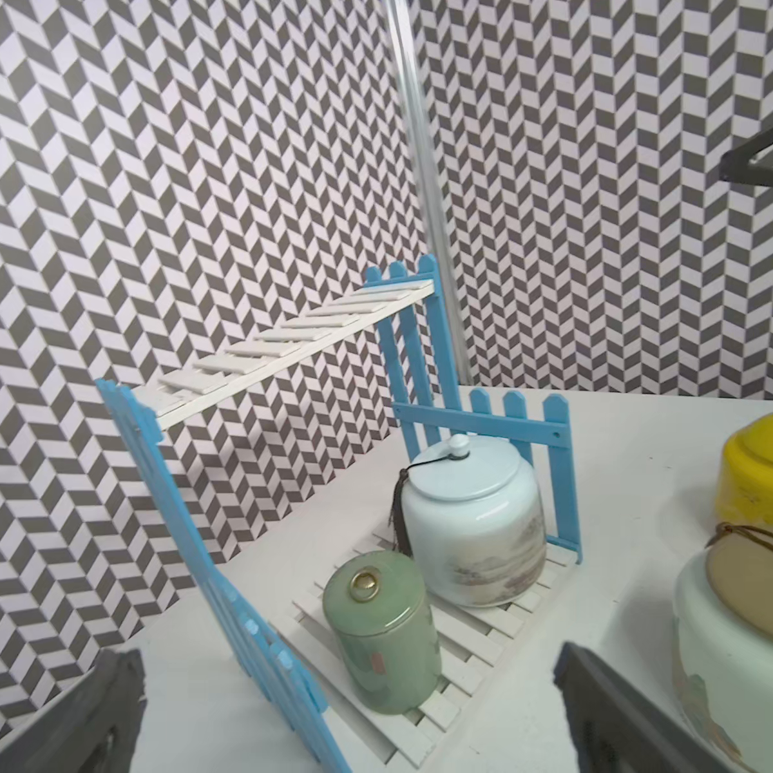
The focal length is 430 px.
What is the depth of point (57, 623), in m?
0.477
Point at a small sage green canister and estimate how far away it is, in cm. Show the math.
Pixel: (378, 613)
Edges: (340, 650), (430, 613)
Apparent span = √((430 − 340)² + (650 − 613)²) = 97 px
Physical span ≈ 7.2 cm
Depth = focal length × physical span ÷ apparent span = 430 × 7.2 ÷ 97 = 31.9 cm
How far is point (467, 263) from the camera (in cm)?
83.7
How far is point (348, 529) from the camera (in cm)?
57.6
